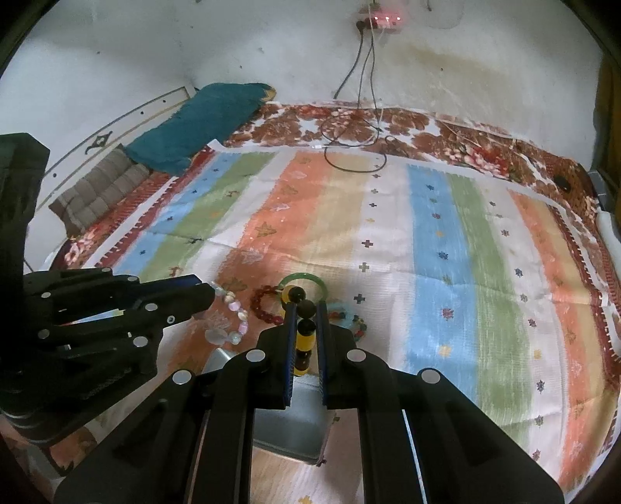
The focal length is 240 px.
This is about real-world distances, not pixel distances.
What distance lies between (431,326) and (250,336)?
251 mm

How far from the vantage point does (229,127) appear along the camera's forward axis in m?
0.785

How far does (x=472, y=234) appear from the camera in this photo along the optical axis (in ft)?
1.341

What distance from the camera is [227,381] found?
6.4cm

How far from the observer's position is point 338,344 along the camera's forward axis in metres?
0.089

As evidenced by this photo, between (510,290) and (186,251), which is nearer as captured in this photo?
(510,290)

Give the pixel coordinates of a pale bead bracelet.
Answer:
(229, 318)

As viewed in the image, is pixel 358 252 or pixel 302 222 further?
pixel 302 222

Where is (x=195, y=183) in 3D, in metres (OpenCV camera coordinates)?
(-0.327, -0.200, 0.605)

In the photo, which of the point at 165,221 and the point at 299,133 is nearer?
the point at 165,221

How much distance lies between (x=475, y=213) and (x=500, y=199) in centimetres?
15.2

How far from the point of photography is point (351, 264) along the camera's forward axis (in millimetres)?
382

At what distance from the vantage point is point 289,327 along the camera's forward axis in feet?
0.319

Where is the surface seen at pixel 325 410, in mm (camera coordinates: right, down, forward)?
(19, 182, 234)

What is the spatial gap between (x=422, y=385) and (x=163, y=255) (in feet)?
1.626

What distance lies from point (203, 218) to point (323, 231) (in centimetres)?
26.8

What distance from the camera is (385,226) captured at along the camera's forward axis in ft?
1.425

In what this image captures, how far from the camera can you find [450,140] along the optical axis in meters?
0.665
